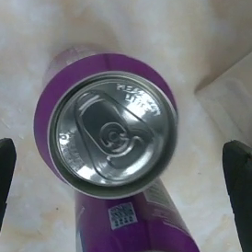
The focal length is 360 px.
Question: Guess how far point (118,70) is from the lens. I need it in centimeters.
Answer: 14.4 cm.

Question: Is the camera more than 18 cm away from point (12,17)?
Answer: Yes.

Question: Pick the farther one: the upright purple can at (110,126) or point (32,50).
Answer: Point (32,50).

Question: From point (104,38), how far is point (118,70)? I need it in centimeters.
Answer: 11.1 cm.

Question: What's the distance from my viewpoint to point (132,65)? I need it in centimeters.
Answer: 15.0 cm.

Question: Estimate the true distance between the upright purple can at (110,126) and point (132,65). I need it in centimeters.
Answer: 2.7 cm.

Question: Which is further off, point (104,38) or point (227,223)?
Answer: Point (227,223).

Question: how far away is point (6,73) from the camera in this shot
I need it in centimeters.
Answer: 24.3 cm.

